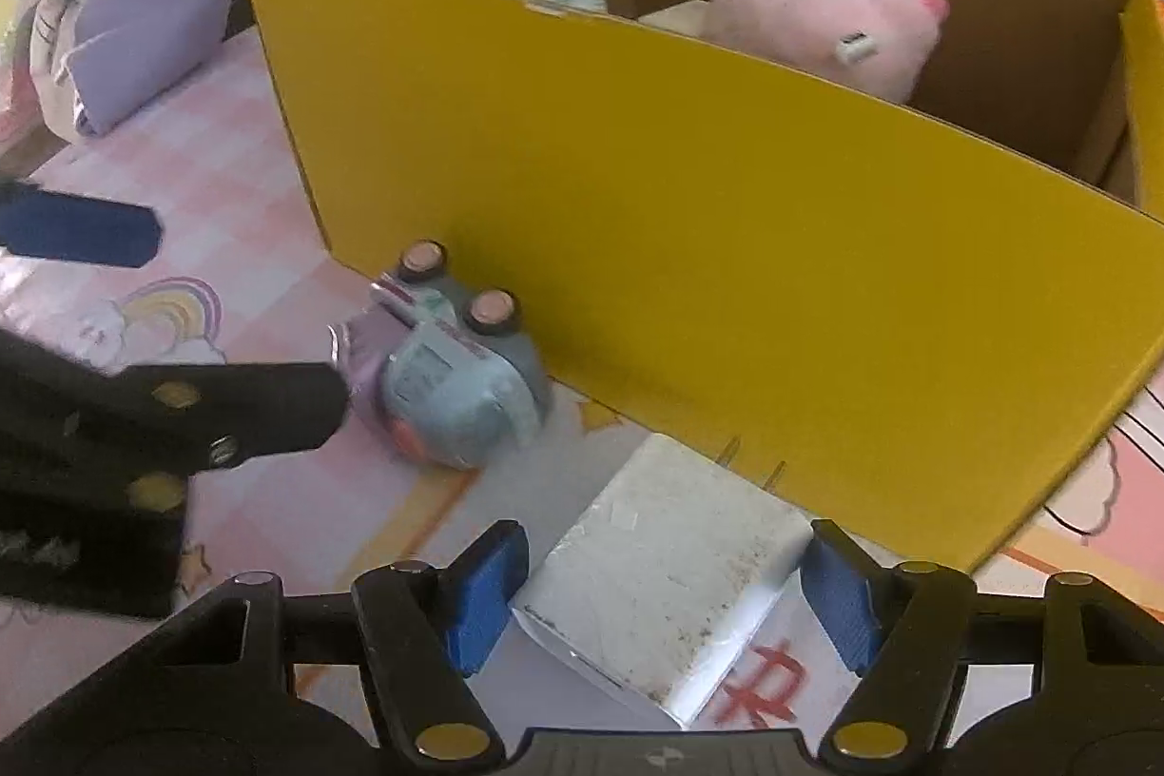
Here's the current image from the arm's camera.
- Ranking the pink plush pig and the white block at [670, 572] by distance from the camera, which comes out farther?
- the pink plush pig
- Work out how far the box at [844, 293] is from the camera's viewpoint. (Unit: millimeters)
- roughly 127 mm
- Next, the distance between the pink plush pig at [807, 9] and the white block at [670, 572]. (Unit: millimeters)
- roughly 182 mm
